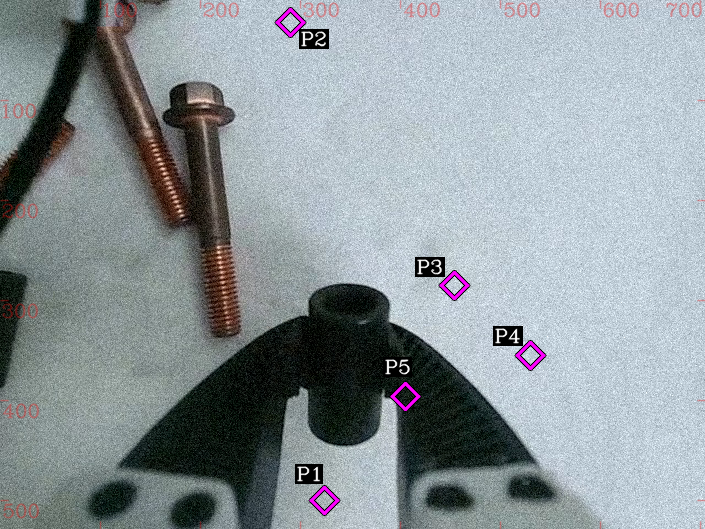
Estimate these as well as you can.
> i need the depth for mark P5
102 mm.
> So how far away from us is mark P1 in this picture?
Roughly 153 mm from the viewpoint.
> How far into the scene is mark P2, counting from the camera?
Somewhere near 164 mm.
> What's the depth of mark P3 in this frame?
Its depth is about 159 mm.
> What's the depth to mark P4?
About 157 mm from the camera.
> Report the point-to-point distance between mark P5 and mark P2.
128 mm or so.
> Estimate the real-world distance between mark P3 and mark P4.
Close to 32 mm.
